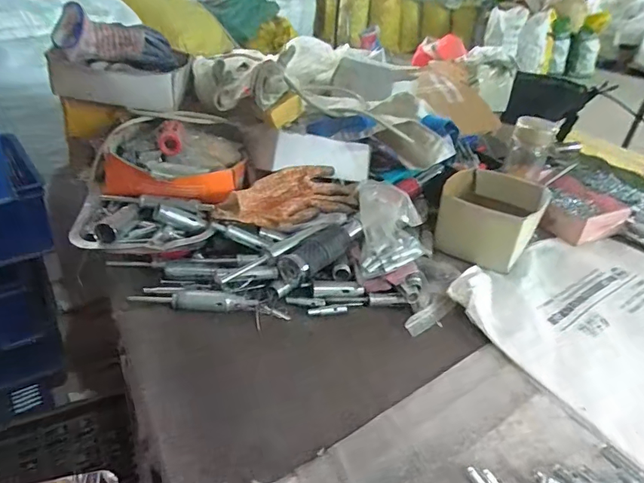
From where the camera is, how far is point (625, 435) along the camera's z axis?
0.47m

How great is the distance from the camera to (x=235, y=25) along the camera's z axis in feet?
7.34

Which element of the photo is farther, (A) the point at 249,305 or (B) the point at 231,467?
(A) the point at 249,305

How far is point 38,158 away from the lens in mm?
1005

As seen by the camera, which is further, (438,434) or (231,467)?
(438,434)

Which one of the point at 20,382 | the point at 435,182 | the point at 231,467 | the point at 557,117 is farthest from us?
the point at 557,117

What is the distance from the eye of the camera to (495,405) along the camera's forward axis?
0.48 metres

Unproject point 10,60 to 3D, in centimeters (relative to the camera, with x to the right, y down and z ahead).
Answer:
(-62.6, -36.3, 89.1)

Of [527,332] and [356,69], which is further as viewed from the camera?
[356,69]

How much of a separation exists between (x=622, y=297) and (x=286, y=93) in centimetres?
57.0

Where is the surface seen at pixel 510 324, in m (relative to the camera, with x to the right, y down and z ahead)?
(0.242, 0.107, 0.573)

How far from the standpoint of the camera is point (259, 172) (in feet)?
2.15

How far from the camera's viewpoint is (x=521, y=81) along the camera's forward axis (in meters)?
1.04

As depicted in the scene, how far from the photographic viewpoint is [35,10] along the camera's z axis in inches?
38.36

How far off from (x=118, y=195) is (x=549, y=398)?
23.11 inches

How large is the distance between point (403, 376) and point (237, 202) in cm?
30.0

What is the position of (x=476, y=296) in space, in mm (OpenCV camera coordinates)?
(204, 73, 589)

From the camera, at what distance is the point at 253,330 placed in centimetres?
52.2

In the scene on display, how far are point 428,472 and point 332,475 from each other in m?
0.09

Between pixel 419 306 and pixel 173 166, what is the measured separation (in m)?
0.37

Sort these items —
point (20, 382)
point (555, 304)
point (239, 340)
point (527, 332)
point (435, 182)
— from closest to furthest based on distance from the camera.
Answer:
point (239, 340), point (527, 332), point (555, 304), point (435, 182), point (20, 382)

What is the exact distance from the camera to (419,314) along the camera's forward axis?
0.57m

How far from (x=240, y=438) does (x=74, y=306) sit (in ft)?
3.40
